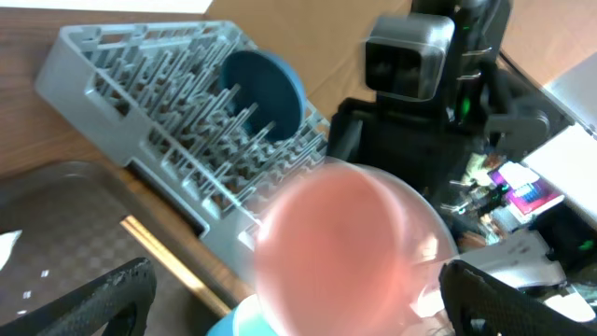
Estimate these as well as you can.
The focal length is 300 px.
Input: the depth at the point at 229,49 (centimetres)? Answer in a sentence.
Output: From the lens, the point at 229,49 is about 77.5cm away.
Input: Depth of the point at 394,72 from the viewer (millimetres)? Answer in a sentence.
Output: The estimated depth of the point at 394,72 from the camera is 181mm.
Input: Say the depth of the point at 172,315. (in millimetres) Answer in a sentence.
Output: From the viewpoint of this photo, the point at 172,315 is 368mm away.
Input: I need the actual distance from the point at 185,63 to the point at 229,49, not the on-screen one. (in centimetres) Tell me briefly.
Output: Straight-line distance, the point at 185,63 to the point at 229,49: 18.2cm.
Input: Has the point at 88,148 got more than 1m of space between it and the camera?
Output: no
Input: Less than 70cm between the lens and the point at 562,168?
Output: yes
